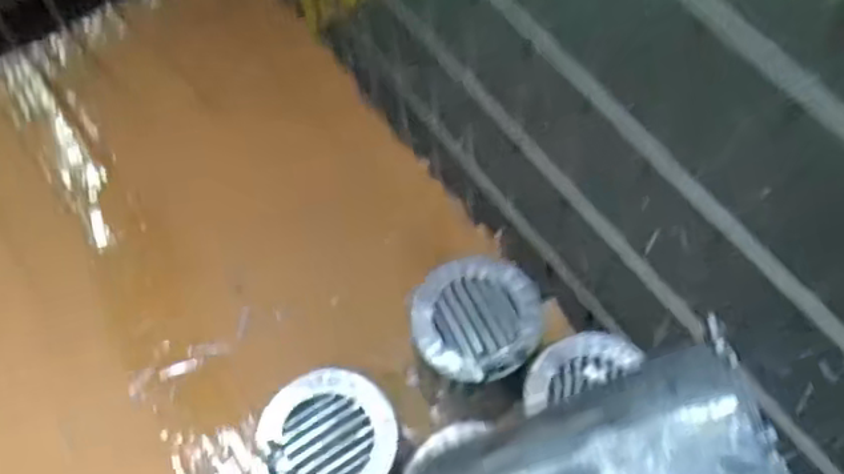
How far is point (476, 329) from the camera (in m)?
0.55
